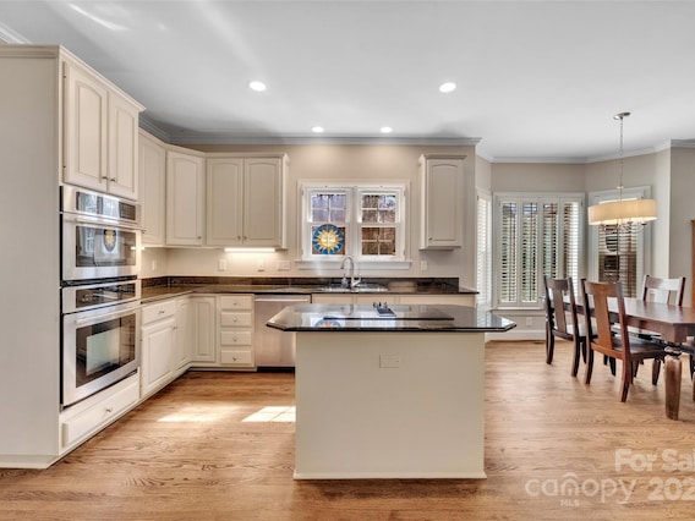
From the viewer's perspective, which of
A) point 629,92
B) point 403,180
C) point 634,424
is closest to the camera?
point 634,424

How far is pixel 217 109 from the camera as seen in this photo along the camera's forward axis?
360 centimetres

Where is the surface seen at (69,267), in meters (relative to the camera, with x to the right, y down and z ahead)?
(-1.66, 0.04, 2.10)

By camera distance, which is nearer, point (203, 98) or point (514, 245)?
point (203, 98)

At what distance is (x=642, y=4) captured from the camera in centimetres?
209

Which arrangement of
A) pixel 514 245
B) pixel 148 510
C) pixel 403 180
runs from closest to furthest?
1. pixel 148 510
2. pixel 403 180
3. pixel 514 245

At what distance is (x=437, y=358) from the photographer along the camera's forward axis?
1.92 metres

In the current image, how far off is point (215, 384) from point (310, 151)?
289 cm

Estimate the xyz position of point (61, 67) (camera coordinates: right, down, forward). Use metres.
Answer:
(-1.66, -1.12, 2.06)

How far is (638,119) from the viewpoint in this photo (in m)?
3.79

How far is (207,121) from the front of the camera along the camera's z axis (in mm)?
3933

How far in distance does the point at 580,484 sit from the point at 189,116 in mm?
4505

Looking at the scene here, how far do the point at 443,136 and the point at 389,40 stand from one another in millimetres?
2068

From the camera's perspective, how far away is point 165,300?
3.28 metres

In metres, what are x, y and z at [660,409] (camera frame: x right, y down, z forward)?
(2.55, 1.21, 2.85)

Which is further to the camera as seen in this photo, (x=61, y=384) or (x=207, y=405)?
(x=207, y=405)

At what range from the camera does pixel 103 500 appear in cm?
181

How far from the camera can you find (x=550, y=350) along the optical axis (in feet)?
13.3

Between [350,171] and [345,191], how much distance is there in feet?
0.83

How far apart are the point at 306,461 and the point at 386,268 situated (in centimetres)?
277

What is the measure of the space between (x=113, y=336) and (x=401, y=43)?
291 cm

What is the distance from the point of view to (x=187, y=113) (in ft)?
12.2

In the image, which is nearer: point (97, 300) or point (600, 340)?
point (97, 300)
